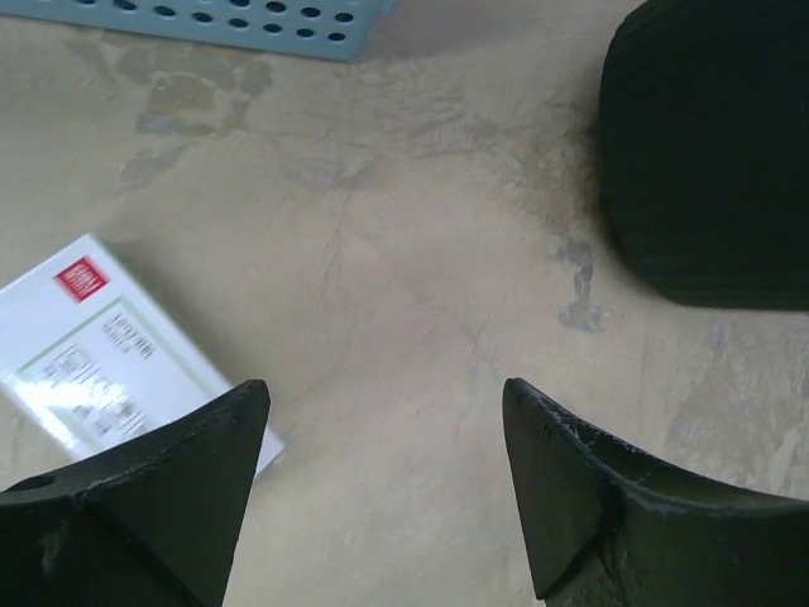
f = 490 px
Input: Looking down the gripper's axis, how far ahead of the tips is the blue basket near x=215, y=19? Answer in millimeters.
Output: 156
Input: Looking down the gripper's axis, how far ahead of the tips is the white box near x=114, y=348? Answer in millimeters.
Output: 28
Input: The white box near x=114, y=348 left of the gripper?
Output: yes
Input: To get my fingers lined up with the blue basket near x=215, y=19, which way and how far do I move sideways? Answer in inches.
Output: 3.0 to the left
